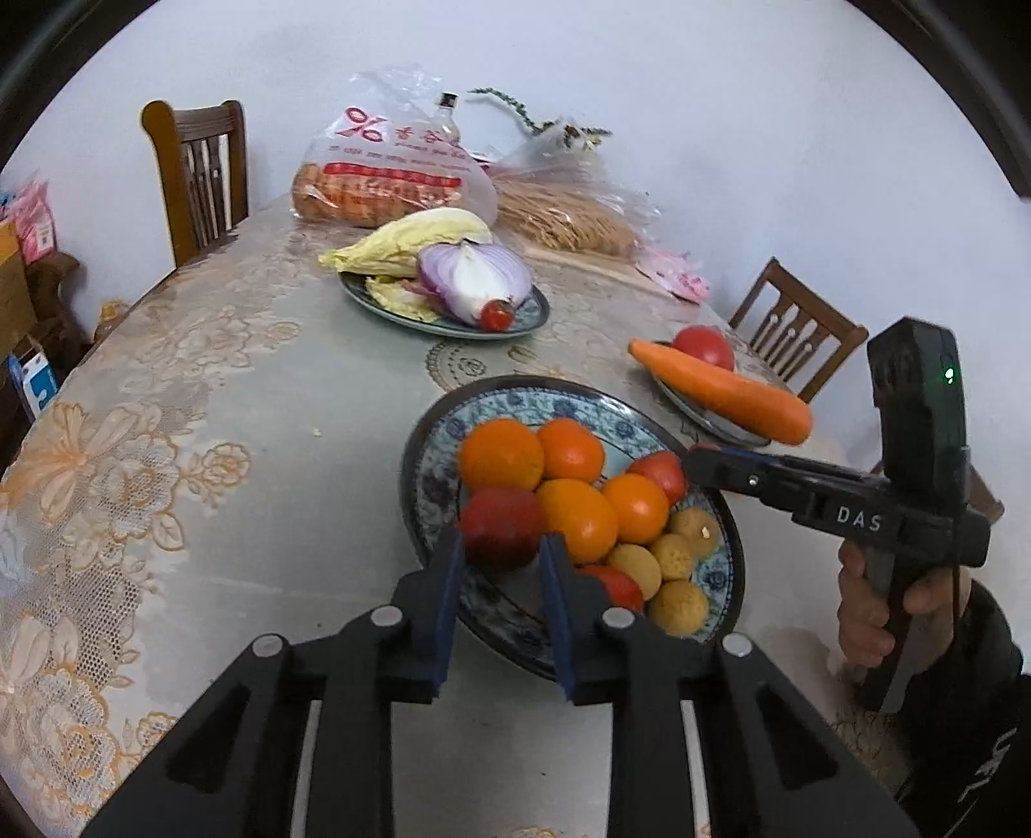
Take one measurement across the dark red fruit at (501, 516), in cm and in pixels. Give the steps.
Actual size ≈ 2.8 cm
Edge pixels: (501, 488), (501, 569)
Apparent size = 569 - 488 = 81 px
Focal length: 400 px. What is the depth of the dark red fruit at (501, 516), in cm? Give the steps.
Depth = focal length * actual size / apparent size = 400 * 2.8 / 81 = 13.8 cm
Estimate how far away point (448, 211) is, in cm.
28.6
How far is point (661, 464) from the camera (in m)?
0.181
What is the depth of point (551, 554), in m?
0.105
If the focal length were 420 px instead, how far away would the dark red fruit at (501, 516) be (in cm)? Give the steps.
Depth = focal length * actual size / apparent size = 420 * 2.8 / 81 = 14.5 cm
